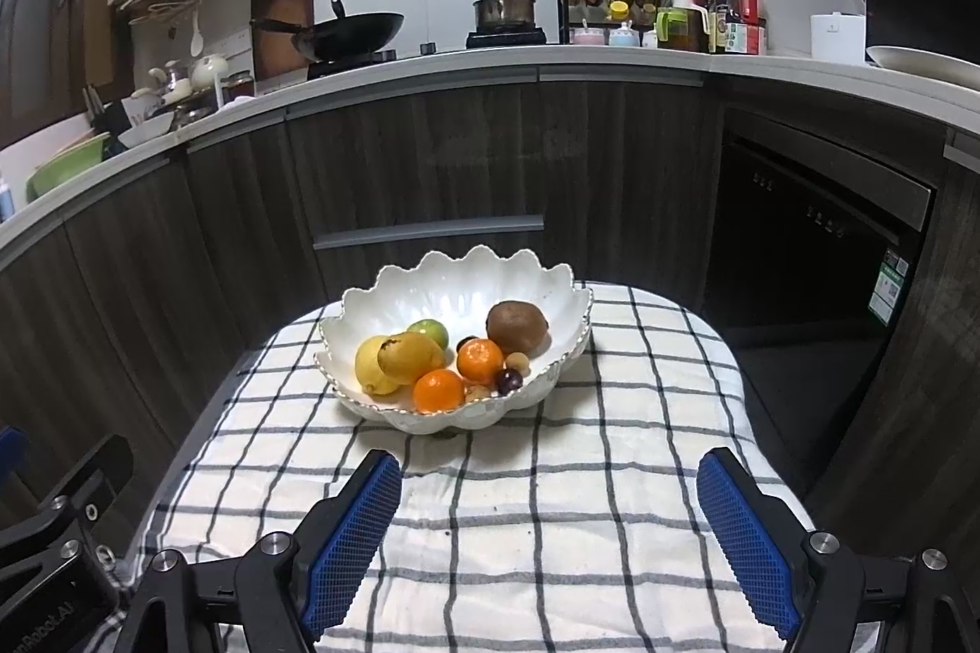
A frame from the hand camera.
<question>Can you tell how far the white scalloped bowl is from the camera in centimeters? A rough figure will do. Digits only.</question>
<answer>54</answer>
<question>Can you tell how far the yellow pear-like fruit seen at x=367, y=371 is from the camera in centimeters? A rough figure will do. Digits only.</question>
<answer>39</answer>
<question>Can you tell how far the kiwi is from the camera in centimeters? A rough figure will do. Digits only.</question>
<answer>44</answer>
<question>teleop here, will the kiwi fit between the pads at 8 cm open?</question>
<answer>yes</answer>
